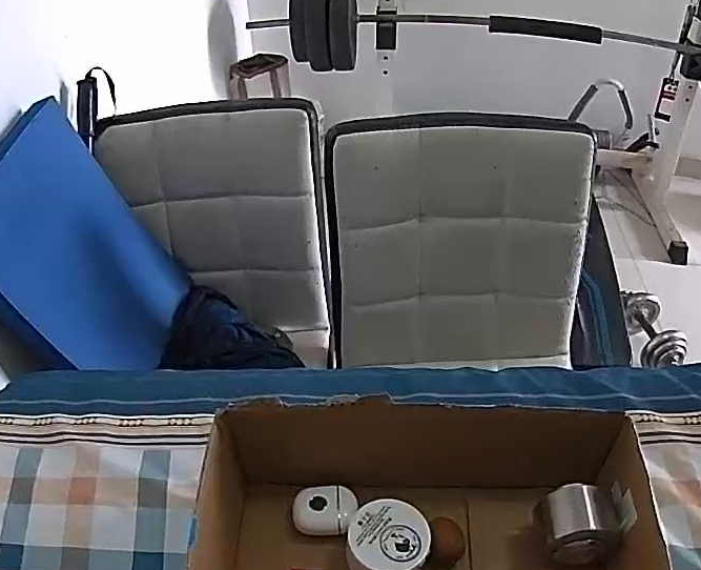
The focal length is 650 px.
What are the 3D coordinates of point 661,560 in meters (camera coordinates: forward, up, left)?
(0.387, -0.185, -0.221)

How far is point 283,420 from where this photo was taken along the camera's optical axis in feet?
1.637

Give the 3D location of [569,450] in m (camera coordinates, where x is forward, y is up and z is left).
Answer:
(0.513, -0.136, -0.186)

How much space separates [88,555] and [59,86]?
2.485 feet

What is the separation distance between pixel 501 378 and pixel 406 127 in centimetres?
39.9

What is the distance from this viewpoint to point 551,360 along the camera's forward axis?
1.076 metres

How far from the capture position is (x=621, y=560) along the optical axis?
1.475 ft

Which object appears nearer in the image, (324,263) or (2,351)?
(2,351)

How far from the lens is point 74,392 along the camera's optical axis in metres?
0.654

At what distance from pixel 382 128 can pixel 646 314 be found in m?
1.126

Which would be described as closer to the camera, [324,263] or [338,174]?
[338,174]

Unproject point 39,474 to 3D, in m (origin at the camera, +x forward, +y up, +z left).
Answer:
(0.569, -0.172, 0.312)

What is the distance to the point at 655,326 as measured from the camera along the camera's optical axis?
173.3cm

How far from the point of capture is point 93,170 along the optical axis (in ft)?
2.984

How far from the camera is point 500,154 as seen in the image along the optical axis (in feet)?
2.931

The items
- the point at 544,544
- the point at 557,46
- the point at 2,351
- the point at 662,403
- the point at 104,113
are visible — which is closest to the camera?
the point at 544,544

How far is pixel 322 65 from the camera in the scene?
1804 millimetres

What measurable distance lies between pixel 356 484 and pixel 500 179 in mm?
534

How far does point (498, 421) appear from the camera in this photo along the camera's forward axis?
494mm

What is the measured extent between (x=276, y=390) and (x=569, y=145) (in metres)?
0.547

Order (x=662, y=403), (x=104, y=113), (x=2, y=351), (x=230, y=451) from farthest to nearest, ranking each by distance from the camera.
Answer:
(x=104, y=113) > (x=2, y=351) > (x=662, y=403) > (x=230, y=451)

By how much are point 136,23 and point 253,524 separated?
1101mm

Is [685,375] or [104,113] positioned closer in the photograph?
[685,375]
